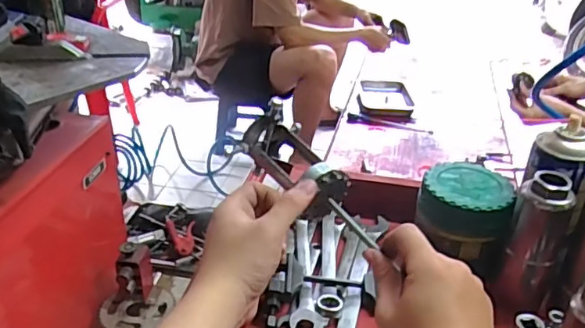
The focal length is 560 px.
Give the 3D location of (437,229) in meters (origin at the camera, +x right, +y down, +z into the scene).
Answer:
(0.158, 0.071, 0.604)

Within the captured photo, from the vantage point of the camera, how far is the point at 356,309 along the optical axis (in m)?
0.563

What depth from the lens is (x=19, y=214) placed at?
1035 millimetres

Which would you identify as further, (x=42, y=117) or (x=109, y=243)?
(x=109, y=243)

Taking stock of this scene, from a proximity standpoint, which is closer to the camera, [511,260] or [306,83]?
[511,260]

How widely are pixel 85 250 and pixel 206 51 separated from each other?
42.24 inches

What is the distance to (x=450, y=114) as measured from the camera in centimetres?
236.9

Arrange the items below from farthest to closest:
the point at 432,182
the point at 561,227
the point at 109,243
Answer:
the point at 109,243 → the point at 432,182 → the point at 561,227

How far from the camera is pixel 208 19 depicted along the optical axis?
2.208 metres

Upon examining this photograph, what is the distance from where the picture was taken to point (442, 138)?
2157 millimetres

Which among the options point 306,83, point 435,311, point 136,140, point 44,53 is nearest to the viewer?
point 435,311

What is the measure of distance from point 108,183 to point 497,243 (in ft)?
3.352

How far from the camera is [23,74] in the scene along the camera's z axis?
1.068 meters

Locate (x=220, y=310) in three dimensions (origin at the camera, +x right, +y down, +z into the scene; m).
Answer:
(-0.055, 0.111, 0.419)

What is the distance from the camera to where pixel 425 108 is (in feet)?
7.931

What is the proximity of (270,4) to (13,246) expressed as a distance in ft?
4.059

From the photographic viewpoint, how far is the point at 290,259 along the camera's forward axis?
0.594 meters

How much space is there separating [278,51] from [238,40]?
6.46 inches

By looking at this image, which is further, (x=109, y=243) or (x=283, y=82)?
(x=283, y=82)

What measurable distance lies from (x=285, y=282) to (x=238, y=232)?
0.440 ft

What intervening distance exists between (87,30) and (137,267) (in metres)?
0.586

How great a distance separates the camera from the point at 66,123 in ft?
4.369

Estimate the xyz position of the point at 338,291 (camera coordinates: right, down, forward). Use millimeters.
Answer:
(48, 133, 579)
